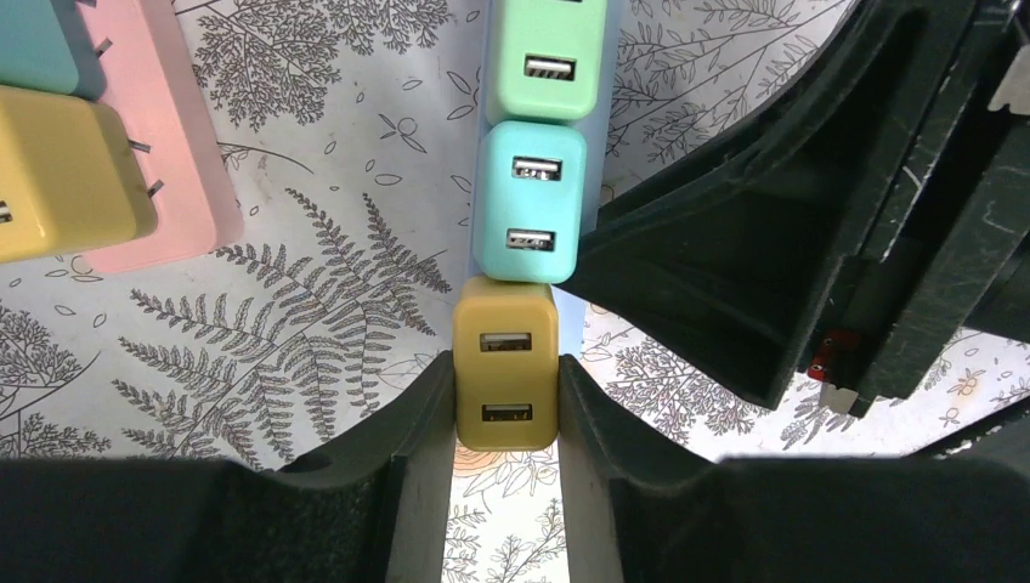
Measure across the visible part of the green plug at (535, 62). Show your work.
Real span ≈ 2.6 cm
Opposite edges: (490, 62), (599, 62)
Apparent span = 599 - 490 = 109 px
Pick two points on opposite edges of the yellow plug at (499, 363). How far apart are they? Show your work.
Real span ≈ 2.5 cm
Opposite edges: (453, 363), (558, 363)
Apparent span = 558 - 453 = 105 px
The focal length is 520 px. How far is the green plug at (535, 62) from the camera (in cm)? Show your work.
Distance = focal length * real span / apparent span = 520 * 2.6 / 109 = 12.4 cm
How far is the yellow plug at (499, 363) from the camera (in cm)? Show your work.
Distance = focal length * real span / apparent span = 520 * 2.5 / 105 = 12.4 cm
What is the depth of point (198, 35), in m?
0.180
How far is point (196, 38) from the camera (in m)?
0.181
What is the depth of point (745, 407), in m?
0.234
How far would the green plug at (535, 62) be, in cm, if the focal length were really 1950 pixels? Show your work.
Distance = focal length * real span / apparent span = 1950 * 2.6 / 109 = 46.5 cm
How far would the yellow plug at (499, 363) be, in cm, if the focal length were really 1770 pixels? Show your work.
Distance = focal length * real span / apparent span = 1770 * 2.5 / 105 = 42.1 cm
